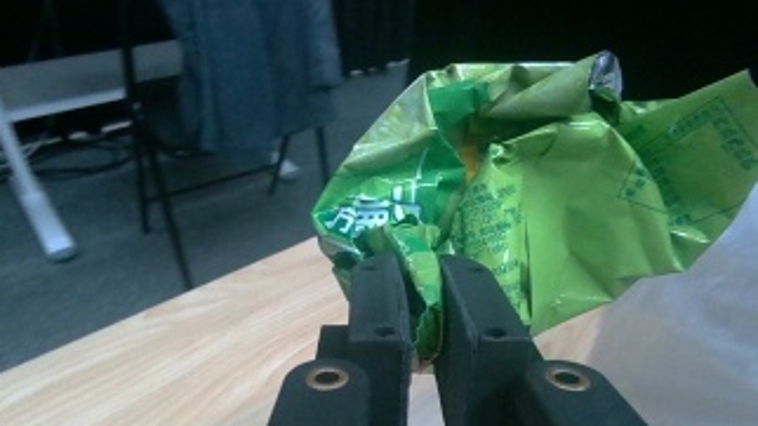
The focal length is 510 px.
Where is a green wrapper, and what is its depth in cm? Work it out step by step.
Position in the image: (580, 187)
Opposite edges: (507, 65), (609, 300)
Size in pixels = sqrt((609 - 507)^2 + (300 - 65)^2) = 256 px
Real size: about 6.4 cm
Depth = focal length * real size / size in pixels = 510 * 6.4 / 256 = 12.8 cm
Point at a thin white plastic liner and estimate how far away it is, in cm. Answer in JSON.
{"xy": [730, 347], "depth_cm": 29.9}
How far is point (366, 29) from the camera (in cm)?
267.7
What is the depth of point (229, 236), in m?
1.621
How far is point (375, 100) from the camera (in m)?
2.519
